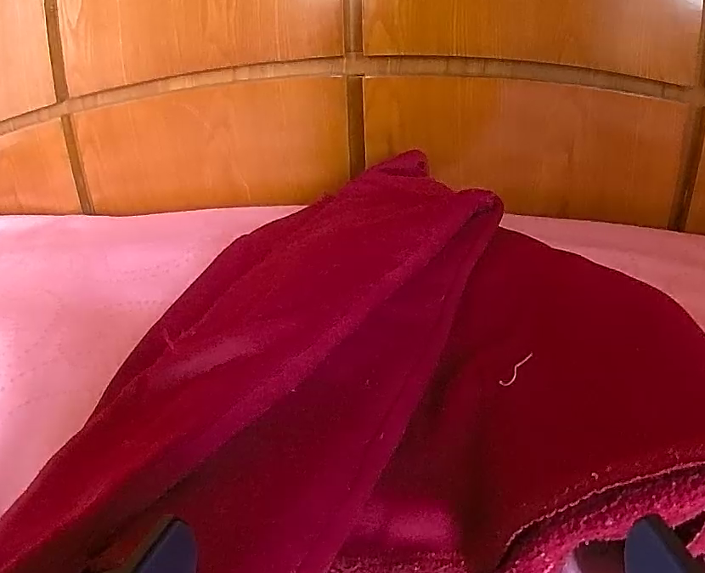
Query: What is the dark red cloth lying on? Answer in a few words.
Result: A light pink covered surface
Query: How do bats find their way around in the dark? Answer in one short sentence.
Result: Many bats make high-pitched sounds and listen for the echoes.
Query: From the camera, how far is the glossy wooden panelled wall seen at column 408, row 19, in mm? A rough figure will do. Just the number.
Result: 407
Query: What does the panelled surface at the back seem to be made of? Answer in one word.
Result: Wood
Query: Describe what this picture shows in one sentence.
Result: A crumpled dark red cloth lies on a pink surface in front of a shiny brown panelled backing, with the dark tips of a gripper at the bottom edge.
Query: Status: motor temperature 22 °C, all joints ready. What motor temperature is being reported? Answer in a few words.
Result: 22 °C
